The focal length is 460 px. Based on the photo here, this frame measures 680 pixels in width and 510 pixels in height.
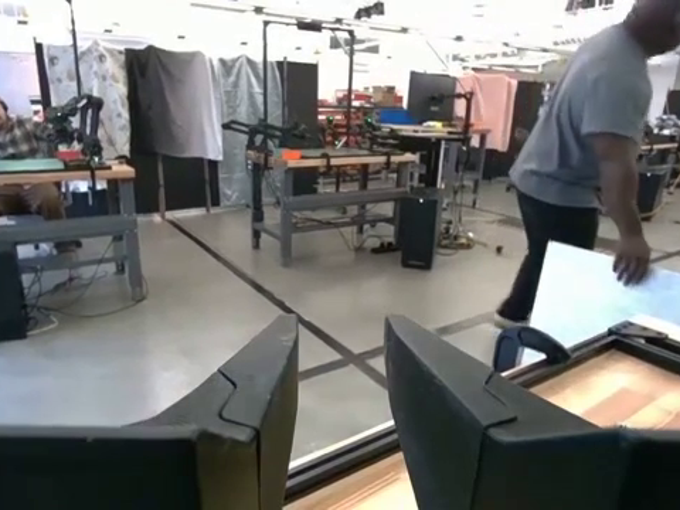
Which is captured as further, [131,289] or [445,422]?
[131,289]

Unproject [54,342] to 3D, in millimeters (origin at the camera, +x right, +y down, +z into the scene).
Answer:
(-1589, 485, 2419)

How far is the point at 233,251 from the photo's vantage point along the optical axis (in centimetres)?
407.2

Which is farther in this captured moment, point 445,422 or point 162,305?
point 162,305

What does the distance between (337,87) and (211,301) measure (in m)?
2.959

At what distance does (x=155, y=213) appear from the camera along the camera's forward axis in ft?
16.390

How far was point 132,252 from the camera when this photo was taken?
2.943 metres

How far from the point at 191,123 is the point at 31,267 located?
2101 mm

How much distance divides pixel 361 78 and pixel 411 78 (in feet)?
2.715

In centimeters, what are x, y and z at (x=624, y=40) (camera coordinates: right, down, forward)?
(93.9, -71.3, 159.1)

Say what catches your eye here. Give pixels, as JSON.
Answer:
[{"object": "person", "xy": [585, 129]}]

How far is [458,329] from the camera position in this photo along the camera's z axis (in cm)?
282.0

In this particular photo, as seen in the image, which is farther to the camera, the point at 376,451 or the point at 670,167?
the point at 670,167

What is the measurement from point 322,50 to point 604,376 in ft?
15.517

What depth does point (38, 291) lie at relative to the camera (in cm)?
302.0

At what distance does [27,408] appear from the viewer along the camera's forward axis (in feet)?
6.126

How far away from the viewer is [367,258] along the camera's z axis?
13.228 ft

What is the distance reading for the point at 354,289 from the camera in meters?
3.347
